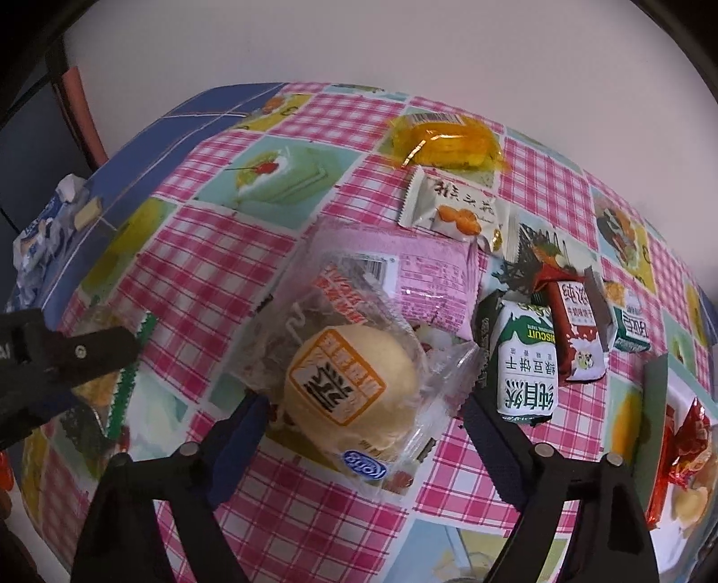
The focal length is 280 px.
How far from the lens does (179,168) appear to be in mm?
218

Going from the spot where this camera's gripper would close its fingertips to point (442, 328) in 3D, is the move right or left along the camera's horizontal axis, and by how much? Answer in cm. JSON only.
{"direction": "right", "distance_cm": 4.0}

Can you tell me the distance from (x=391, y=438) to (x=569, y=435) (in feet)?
0.423

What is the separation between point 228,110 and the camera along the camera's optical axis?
11.38 inches

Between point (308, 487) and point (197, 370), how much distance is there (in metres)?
0.089

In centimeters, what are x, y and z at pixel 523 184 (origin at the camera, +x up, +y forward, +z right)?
(13.4, 22.4, 16.2)

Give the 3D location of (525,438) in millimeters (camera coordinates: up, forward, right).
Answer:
(-40, 72, 52)

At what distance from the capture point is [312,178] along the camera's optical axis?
0.209 metres

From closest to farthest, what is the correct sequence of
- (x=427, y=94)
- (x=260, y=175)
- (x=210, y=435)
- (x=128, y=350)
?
(x=210, y=435), (x=128, y=350), (x=260, y=175), (x=427, y=94)

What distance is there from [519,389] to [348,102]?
0.363m

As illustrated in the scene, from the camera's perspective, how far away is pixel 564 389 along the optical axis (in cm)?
14.2

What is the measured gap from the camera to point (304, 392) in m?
0.095

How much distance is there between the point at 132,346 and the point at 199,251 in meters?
0.098

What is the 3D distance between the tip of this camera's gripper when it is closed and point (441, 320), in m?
0.051

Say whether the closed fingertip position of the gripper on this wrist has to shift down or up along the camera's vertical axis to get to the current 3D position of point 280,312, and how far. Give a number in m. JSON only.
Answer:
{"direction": "up", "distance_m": 0.038}

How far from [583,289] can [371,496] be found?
0.609 ft

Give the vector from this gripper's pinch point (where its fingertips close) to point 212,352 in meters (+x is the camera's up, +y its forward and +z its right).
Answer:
(0.015, 0.012, -0.088)

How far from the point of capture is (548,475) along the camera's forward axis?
5.4 centimetres

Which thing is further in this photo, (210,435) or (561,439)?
(561,439)

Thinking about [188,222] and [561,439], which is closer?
[561,439]

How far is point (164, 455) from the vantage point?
112 millimetres

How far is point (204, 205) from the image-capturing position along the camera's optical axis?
192 mm

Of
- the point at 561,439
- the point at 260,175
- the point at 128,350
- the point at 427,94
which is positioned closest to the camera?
the point at 128,350

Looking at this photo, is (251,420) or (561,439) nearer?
(251,420)

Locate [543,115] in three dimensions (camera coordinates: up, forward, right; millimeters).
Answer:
(262, 230, 235)

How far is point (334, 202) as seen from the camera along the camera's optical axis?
0.196 metres

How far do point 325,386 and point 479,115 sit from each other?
0.381m
